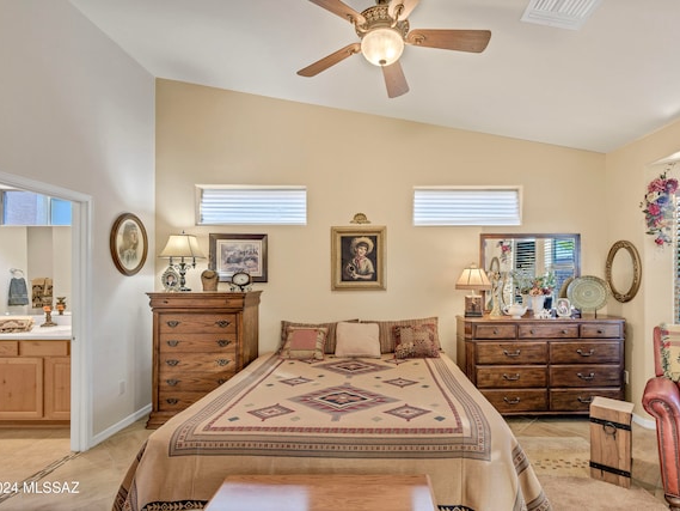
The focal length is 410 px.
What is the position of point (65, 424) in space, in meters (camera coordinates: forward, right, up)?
(3.79, -2.48, -1.52)

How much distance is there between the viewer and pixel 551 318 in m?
3.85

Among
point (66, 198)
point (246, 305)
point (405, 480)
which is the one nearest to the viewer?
point (405, 480)

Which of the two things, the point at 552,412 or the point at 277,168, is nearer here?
the point at 552,412

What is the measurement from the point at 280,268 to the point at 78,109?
2.21 m

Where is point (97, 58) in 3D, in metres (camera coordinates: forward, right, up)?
(3.57, -2.07, 1.69)

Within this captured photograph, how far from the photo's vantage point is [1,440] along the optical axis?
11.7ft

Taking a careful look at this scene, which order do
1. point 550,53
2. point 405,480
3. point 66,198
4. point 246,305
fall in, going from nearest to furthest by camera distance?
point 405,480, point 550,53, point 66,198, point 246,305

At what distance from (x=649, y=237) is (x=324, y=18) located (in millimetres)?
3401

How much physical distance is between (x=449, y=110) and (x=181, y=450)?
3548 millimetres

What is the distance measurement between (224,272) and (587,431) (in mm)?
3790

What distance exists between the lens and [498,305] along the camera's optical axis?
13.7 feet

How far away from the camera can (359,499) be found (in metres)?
1.71

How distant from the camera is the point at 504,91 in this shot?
132 inches

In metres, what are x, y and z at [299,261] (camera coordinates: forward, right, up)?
(4.37, -0.43, -0.06)

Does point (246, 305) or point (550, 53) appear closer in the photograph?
point (550, 53)

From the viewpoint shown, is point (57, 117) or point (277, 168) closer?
point (57, 117)

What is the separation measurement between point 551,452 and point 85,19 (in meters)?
5.12

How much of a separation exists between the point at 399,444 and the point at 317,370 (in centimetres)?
143

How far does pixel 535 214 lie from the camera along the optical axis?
4.30 metres

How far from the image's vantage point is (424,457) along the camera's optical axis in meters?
2.00

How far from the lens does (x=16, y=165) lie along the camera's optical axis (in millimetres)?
2743

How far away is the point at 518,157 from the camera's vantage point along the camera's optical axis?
4.30 meters
